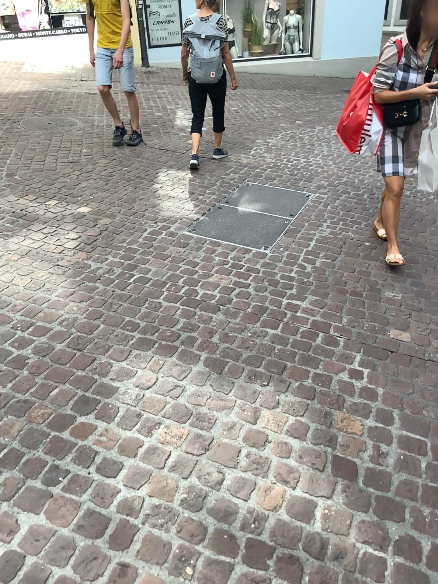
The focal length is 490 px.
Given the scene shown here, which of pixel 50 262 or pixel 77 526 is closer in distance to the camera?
pixel 77 526

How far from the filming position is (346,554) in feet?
4.85

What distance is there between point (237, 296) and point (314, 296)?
0.45 metres

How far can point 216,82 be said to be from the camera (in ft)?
14.6

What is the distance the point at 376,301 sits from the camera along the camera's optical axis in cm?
274

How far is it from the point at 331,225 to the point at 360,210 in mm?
467

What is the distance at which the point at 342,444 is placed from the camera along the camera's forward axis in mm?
1834

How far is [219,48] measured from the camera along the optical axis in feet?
14.1

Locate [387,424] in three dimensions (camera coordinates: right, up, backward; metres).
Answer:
(0.68, -0.55, -1.93)

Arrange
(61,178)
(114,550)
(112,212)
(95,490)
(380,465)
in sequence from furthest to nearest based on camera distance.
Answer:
(61,178)
(112,212)
(380,465)
(95,490)
(114,550)

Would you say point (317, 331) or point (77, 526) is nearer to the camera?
point (77, 526)

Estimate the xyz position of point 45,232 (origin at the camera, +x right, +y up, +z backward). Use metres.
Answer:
(-1.17, 0.36, -3.31)

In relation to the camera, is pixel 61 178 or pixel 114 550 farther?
pixel 61 178

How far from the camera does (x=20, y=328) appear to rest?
7.75 ft

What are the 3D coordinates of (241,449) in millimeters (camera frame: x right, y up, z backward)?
(88, -605, -1794)

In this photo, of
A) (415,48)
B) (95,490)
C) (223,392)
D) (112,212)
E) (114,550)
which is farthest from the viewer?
(112,212)

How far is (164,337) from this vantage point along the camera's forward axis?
2.36m

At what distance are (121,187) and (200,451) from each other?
285 centimetres

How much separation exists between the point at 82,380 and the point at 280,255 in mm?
1628

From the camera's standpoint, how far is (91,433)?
1.82 m

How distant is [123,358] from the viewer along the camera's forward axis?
221 cm

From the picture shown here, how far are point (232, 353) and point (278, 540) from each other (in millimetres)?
922

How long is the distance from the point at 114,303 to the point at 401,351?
4.87 feet
